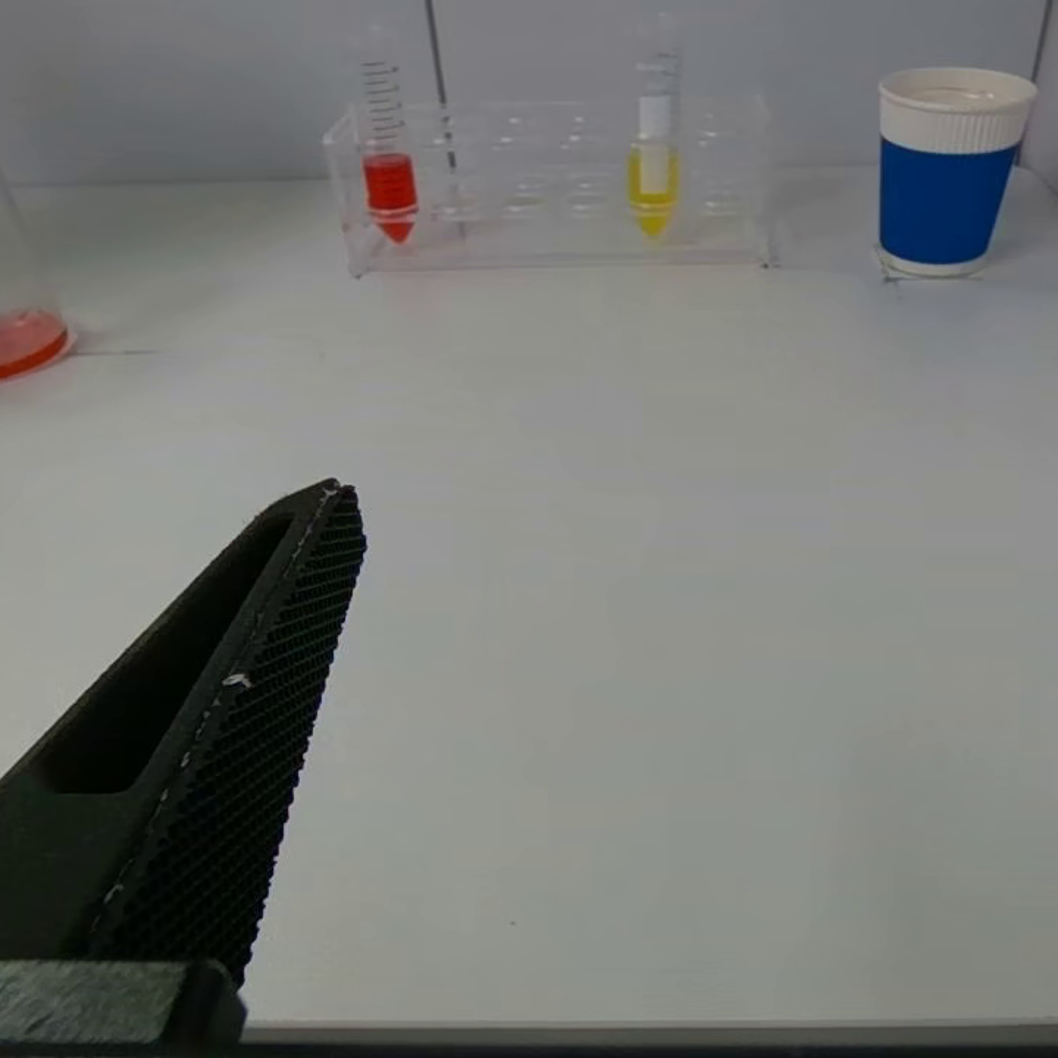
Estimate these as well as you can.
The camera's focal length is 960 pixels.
open gripper how much for the blue paper cup?
6.3 centimeters.
How long do you think the blue paper cup is?
10.9 centimeters.
How far off is the blue paper cup from whoever took this picture?
45.4 centimeters.
